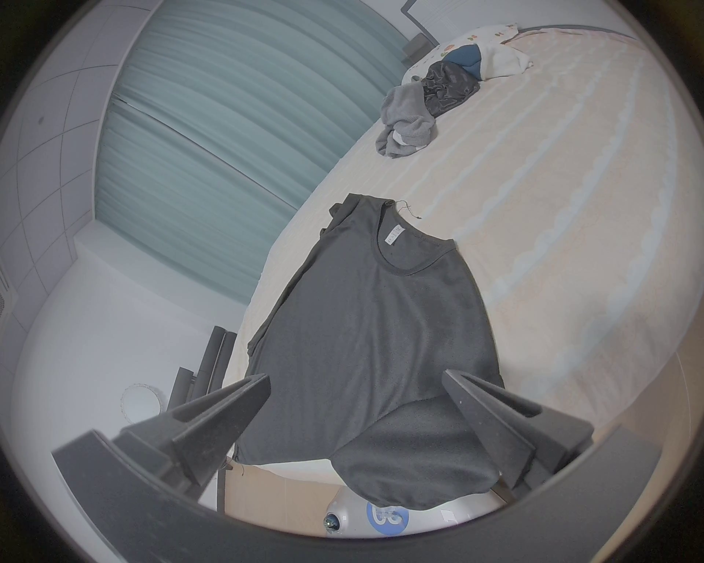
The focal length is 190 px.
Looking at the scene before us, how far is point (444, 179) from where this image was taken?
0.816 feet

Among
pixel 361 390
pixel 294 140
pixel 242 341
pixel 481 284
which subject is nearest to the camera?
pixel 481 284

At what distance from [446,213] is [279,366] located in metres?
0.418

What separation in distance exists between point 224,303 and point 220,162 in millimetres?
1797

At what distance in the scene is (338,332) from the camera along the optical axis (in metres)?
0.279

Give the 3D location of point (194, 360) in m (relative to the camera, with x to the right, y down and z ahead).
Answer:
(-1.807, 0.907, 1.708)

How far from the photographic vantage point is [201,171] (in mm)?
1229

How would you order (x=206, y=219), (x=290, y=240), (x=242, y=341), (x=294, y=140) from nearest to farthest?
1. (x=242, y=341)
2. (x=290, y=240)
3. (x=294, y=140)
4. (x=206, y=219)

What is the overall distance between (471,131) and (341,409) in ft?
1.558

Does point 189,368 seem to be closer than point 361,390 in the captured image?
No

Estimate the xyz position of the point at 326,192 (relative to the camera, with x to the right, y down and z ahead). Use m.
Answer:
(-0.118, -0.425, 0.860)

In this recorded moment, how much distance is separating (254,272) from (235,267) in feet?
0.753

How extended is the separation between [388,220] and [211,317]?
261.8 centimetres

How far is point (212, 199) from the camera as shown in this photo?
1436 mm

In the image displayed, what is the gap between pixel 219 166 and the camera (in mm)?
1236

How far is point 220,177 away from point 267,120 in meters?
0.632

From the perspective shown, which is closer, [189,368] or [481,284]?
[481,284]

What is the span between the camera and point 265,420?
32.5 centimetres

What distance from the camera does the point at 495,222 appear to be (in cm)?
16.2

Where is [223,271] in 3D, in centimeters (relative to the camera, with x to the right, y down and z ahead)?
(-154.2, -12.5, 204.8)

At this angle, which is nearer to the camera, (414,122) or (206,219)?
(414,122)

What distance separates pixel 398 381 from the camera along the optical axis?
0.550 feet

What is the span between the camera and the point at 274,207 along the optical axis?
1.593m
